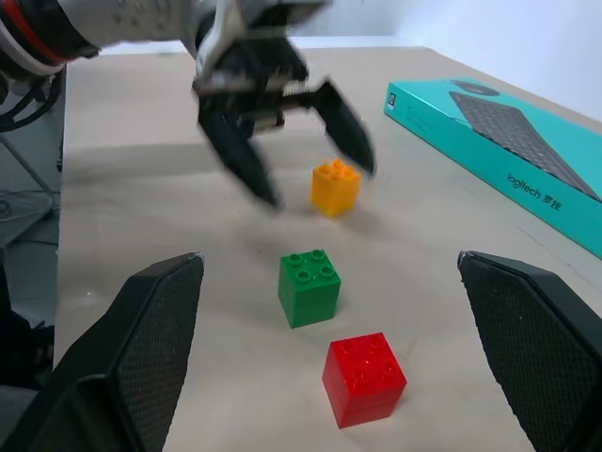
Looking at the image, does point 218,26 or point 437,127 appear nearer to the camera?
point 218,26

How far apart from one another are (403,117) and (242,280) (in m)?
0.349

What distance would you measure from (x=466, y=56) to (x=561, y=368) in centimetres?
88.4

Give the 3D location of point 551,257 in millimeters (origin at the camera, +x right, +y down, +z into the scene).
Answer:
(218, 29, 318)

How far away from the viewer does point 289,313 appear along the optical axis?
23.6 cm

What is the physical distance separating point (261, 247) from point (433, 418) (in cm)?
16.4

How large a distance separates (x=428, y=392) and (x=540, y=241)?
204mm

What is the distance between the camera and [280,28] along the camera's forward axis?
22.5 cm

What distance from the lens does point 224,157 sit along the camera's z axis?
225 millimetres

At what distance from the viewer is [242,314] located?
0.803 ft

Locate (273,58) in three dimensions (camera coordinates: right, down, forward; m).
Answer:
(-0.014, -0.099, 0.224)

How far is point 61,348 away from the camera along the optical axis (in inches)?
8.45

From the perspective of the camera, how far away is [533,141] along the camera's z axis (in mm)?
402

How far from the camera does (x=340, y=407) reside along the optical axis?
0.610ft

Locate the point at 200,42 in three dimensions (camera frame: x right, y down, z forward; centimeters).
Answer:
(-6.0, -11.3, 23.2)

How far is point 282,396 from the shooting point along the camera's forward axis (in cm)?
20.4

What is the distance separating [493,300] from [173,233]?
0.843ft

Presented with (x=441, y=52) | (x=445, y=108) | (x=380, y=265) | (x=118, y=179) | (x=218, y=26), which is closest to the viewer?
(x=218, y=26)

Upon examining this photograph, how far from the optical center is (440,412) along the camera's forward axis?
20.4 cm

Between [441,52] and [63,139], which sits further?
[441,52]

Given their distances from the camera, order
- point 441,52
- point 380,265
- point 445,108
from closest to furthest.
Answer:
point 380,265
point 445,108
point 441,52

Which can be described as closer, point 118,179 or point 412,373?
point 412,373
